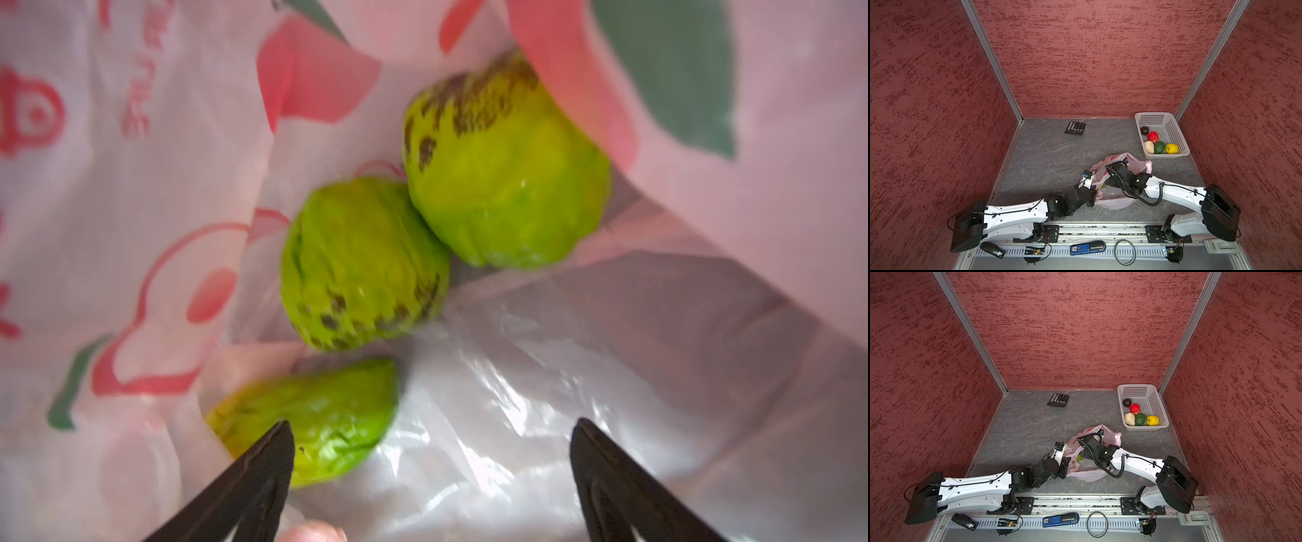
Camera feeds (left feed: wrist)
Query: how do i move the hand so it points straight at the plastic bag at column 140, row 188, left/right and up/down
A) 9 inches left, 1 inch up
B) 9 inches left, 1 inch down
C) 9 inches right, 1 inch down
D) 9 inches right, 1 inch up
Result: A
Query: Along the gripper's pointing direction, how far is the fingertip plane from the plastic bag at column 140, row 188?
A) 8 inches
B) 36 inches
C) 17 inches
Result: A
